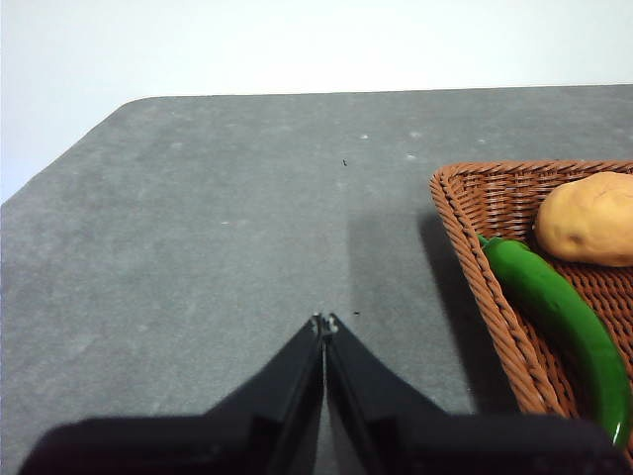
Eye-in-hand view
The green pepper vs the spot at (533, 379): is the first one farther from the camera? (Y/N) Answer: Y.
